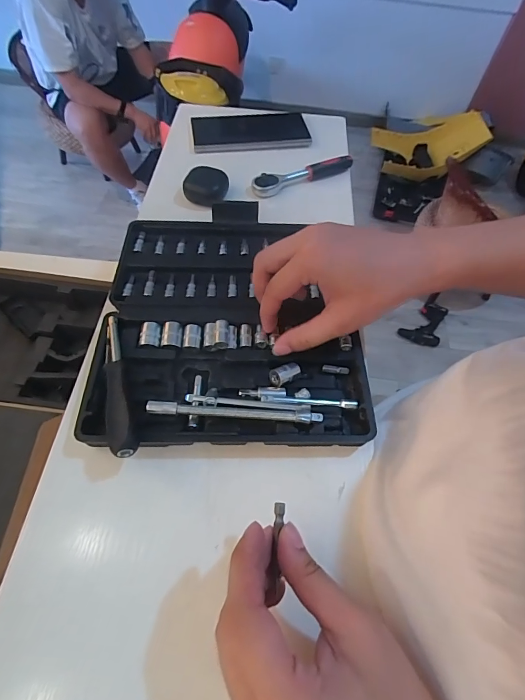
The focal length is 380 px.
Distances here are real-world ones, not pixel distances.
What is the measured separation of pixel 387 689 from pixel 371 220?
230.0 centimetres

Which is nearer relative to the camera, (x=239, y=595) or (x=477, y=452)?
(x=239, y=595)

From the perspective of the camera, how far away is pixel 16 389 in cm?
60.2

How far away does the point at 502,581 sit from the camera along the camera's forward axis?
18.7cm

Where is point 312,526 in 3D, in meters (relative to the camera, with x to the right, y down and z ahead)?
(0.036, 0.126, 0.269)

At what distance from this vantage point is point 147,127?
161.4 centimetres

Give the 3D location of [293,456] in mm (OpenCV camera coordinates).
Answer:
(25, 83, 295)

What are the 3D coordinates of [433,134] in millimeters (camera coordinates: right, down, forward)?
(984, -1241, 2171)

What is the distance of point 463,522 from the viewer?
0.716 ft

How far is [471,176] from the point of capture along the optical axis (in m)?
2.18

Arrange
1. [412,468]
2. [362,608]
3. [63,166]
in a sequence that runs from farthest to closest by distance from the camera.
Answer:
[63,166] → [412,468] → [362,608]

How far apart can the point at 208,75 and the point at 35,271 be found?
1023mm

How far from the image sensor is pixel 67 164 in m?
2.10

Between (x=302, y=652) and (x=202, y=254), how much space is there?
13.17 inches

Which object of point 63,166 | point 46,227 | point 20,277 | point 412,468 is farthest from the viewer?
point 63,166

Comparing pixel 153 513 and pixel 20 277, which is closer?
pixel 153 513

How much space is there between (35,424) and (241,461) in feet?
1.33

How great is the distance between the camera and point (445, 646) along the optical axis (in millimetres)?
200

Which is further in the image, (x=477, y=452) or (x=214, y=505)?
(x=214, y=505)

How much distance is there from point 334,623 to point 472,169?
8.551 ft

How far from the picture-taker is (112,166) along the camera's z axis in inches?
67.17

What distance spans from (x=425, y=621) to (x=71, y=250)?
6.462 ft

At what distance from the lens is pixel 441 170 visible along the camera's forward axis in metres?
2.03
